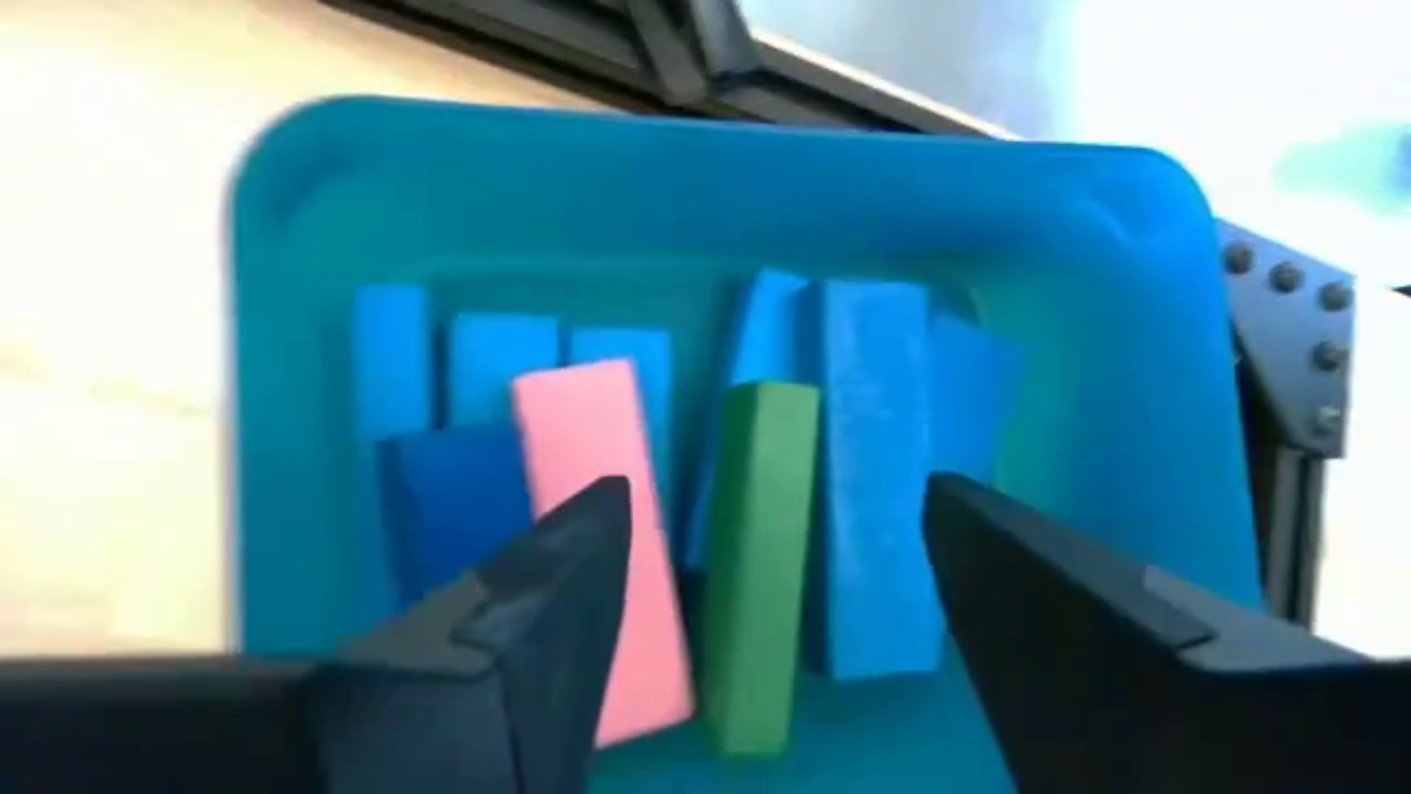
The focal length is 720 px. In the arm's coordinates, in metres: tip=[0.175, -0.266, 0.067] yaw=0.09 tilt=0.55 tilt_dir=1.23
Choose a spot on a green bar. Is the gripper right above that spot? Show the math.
Green bar: pixel (761, 561)
Going straight down, the gripper lands at: (686, 510)
Offset right in the picture: about 0.011 m
Offset up in the picture: about -0.009 m
Picture right, in the arm's axes = (cos(yaw), sin(yaw)) = (cos(0.09), sin(0.09)) = (0.996, 0.090)
Picture up, in the arm's axes = (-sin(yaw), cos(yaw)) = (-0.090, 0.996)
Move = offset right * picture right + offset up * picture up = 0.011 * (0.996, 0.090) + (-0.009) * (-0.090, 0.996) = (0.012, -0.008) m
Goal = tip + move = (0.175, -0.266) + (0.012, -0.008) = (0.187, -0.274) m
Distance to move = sqrt(0.012^2 + (-0.008)^2) = 0.014 m
Lined up (within 0.02 m)? 0.014 < 0.02, so yes
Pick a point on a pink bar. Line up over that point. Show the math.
Pink bar: pixel (583, 433)
Going straight down, the gripper lands at: (686, 510)
Offset right in the picture: about -0.026 m
Offset up in the picture: about 0.016 m
Picture right, in the arm's axes = (cos(yaw), sin(yaw)) = (cos(0.09), sin(0.09)) = (0.996, 0.090)
Picture up, in the arm's axes = (-sin(yaw), cos(yaw)) = (-0.090, 0.996)
Move = offset right * picture right + offset up * picture up = -0.026 * (0.996, 0.090) + 0.016 * (-0.090, 0.996) = (-0.027, 0.014) m
Goal = tip + move = (0.175, -0.266) + (-0.027, 0.014) = (0.148, -0.252) m
Distance to move = sqrt((-0.027)^2 + 0.014^2) = 0.030 m
Lined up before the move (within 0.02 m)? 0.030 >= 0.02, so no
